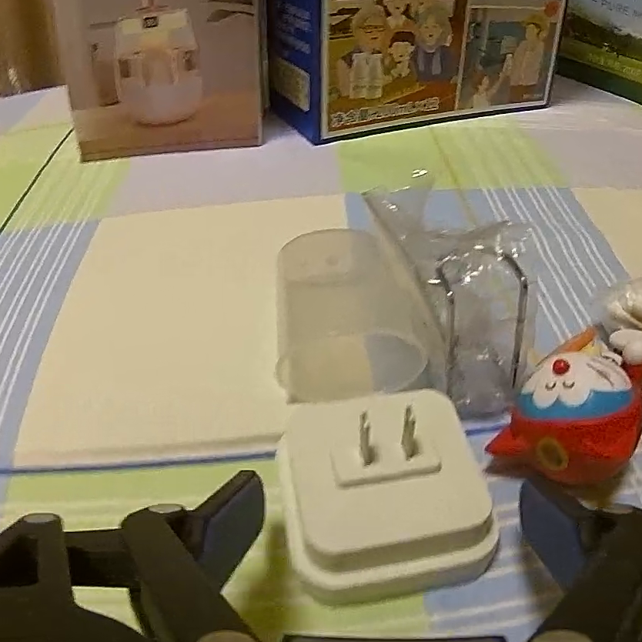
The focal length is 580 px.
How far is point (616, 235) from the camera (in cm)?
32.2
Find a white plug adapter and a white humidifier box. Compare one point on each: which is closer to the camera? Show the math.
White plug adapter: at (386, 499), depth ≈ 16.1 cm
White humidifier box: at (160, 88), depth ≈ 33.0 cm
Comparison: 16.1 < 33.0
Answer: white plug adapter
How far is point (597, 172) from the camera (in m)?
0.38
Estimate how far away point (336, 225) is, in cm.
30.9
